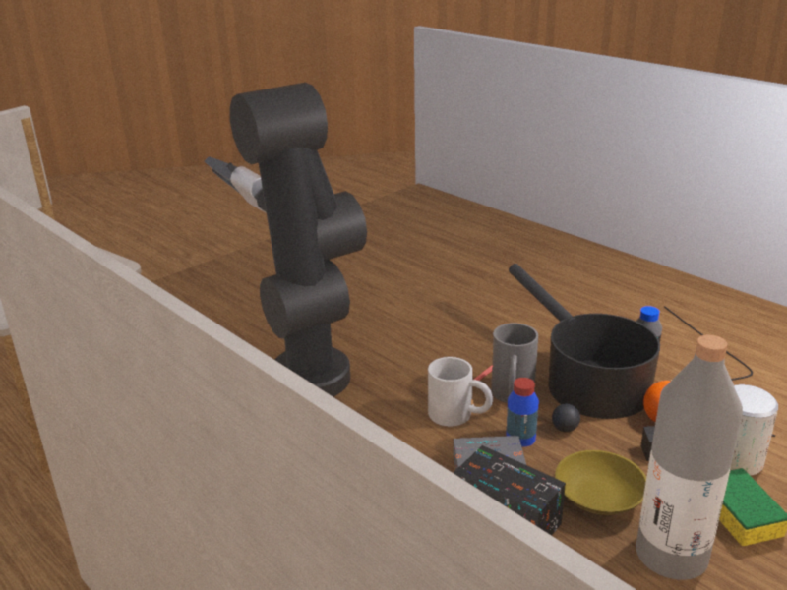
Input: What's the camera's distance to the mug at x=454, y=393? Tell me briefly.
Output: It's 1.23 m away.
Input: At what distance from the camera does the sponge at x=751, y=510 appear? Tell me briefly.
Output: The depth is 1.03 m.
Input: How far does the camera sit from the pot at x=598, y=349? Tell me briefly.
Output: I'd say 1.39 m.
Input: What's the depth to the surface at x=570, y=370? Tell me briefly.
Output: Approximately 1.25 m.
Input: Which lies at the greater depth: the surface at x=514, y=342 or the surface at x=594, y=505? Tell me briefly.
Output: The surface at x=514, y=342 lies farther out.
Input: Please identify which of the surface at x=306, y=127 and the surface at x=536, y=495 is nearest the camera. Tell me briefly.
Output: The surface at x=536, y=495 is the nearer one.
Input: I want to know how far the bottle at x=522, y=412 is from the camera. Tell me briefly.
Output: 1.18 m.
